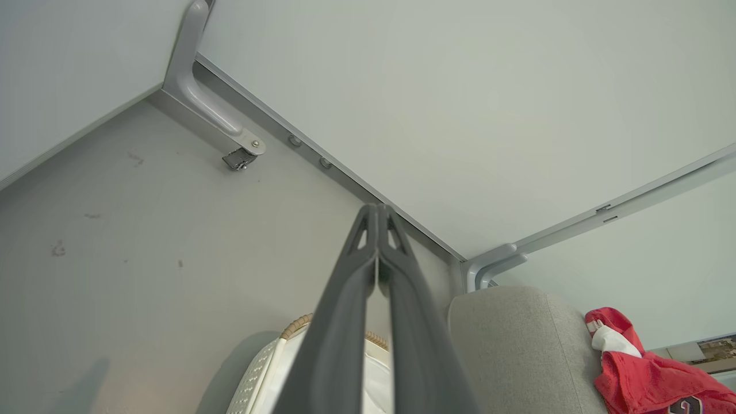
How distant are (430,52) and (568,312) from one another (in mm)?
586

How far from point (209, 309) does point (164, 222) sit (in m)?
0.166

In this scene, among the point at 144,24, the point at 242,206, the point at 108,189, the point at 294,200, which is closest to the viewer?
the point at 144,24

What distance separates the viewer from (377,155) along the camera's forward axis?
0.701 m

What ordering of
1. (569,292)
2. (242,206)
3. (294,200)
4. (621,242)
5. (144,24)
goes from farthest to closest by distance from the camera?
(569,292)
(621,242)
(294,200)
(242,206)
(144,24)

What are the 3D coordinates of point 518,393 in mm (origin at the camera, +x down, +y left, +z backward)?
(335, -255, -460)

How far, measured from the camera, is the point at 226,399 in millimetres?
401

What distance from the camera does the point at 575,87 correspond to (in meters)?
0.526

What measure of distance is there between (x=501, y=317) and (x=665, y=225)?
58.0 centimetres

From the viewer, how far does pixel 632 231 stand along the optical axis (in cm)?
75.0

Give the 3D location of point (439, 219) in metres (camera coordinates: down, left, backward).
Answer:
(0.068, -0.210, -0.826)

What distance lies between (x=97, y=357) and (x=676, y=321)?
1.707 m

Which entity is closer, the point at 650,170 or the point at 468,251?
the point at 650,170

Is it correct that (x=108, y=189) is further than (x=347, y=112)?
No

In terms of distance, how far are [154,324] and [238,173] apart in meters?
0.322

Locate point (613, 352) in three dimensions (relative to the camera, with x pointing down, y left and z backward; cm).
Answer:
(26.4, -41.4, -44.9)

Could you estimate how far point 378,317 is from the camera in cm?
66.6

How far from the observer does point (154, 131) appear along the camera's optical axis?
20.76 inches

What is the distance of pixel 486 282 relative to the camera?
3.126 feet

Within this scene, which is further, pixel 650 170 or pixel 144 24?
pixel 650 170

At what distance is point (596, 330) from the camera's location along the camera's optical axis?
1.698ft

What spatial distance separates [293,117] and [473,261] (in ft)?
2.326

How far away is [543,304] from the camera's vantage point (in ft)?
1.805
